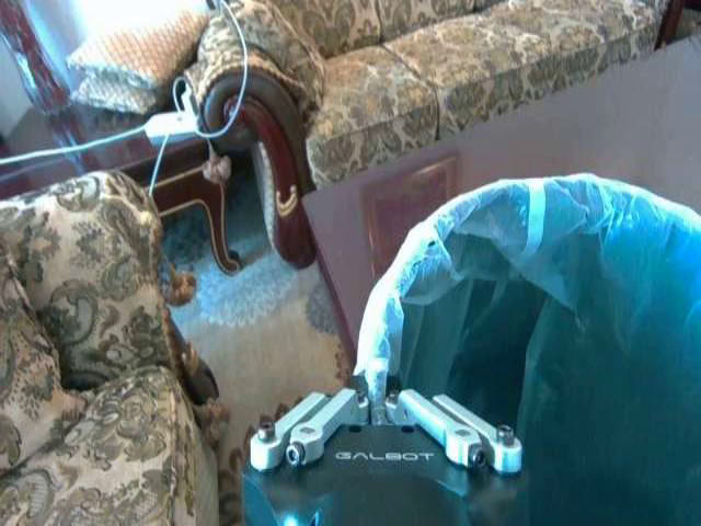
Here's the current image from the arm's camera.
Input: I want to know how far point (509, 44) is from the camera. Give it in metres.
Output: About 1.517m.
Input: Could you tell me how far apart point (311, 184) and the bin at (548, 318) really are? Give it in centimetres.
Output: Close to 121.2cm.
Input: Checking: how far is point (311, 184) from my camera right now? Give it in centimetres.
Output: 141.2cm, roughly.
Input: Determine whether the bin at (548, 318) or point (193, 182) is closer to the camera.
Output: It's the bin at (548, 318).
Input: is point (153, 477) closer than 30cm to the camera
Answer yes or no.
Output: no
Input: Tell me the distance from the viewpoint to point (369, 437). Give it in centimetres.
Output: 14.4cm or so.
